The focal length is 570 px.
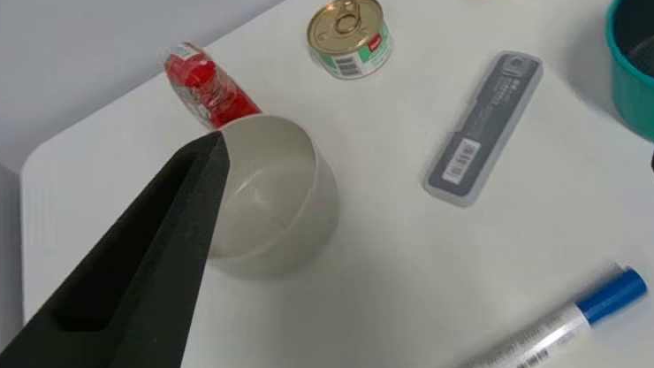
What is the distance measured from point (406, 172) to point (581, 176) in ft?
0.40

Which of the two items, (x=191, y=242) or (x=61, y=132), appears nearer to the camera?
(x=191, y=242)

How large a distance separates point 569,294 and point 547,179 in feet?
0.26

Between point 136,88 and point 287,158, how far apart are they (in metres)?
0.24

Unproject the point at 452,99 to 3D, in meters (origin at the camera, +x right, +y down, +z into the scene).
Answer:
(0.097, -0.064, 0.425)

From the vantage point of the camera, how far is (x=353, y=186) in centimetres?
42.1

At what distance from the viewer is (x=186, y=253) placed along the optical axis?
101 millimetres

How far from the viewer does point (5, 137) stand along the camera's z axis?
0.60 meters

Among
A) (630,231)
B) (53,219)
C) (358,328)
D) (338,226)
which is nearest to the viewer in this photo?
(630,231)

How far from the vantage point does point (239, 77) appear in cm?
54.1

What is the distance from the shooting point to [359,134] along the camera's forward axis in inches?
17.52

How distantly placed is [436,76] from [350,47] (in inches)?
2.81

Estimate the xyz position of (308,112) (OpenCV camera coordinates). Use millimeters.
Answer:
(-13, -59, 480)

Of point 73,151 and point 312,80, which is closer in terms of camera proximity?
point 312,80

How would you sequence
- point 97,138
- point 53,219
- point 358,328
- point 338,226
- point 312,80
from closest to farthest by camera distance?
point 358,328 < point 338,226 < point 312,80 < point 53,219 < point 97,138

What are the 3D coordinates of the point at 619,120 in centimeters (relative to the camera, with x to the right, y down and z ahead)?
(19.5, -4.2, 35.7)

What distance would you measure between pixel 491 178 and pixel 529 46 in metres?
0.12

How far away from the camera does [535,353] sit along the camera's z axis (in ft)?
0.97

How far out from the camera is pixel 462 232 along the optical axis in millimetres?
364

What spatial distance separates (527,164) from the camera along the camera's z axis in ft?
1.21

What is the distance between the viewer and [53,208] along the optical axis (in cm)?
54.8

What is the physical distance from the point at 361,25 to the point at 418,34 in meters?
0.05

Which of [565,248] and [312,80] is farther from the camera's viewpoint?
[312,80]
